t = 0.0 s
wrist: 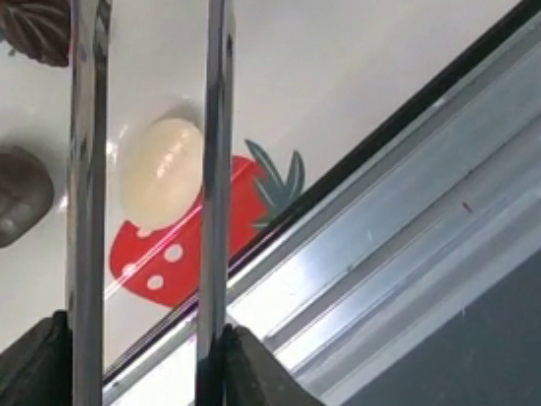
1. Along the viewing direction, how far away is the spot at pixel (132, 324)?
291 mm.
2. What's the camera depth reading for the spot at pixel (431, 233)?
Roughly 311 mm from the viewpoint.
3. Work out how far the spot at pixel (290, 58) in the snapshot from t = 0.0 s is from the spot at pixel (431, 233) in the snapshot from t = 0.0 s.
About 92 mm apart.
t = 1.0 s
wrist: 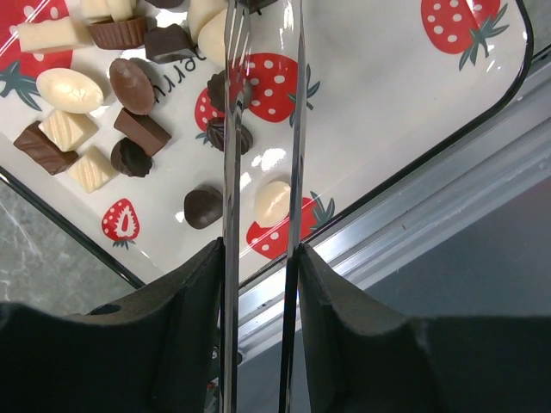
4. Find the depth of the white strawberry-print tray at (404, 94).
Around 247 mm.
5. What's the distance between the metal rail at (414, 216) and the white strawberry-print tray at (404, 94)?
I get 107 mm.
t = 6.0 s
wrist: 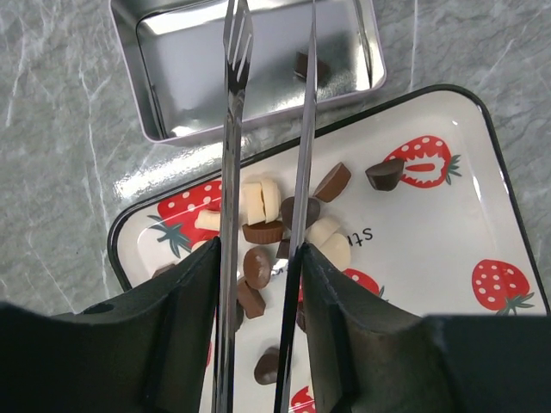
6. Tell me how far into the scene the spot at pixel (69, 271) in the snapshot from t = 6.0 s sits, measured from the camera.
About 328 mm.
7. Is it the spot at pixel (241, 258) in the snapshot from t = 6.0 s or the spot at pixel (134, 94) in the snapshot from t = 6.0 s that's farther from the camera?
The spot at pixel (241, 258) in the snapshot from t = 6.0 s sits farther back.
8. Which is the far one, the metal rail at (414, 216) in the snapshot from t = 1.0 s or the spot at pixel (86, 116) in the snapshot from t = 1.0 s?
The metal rail at (414, 216) in the snapshot from t = 1.0 s, I'd say.
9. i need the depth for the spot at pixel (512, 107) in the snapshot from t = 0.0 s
Close to 299 mm.
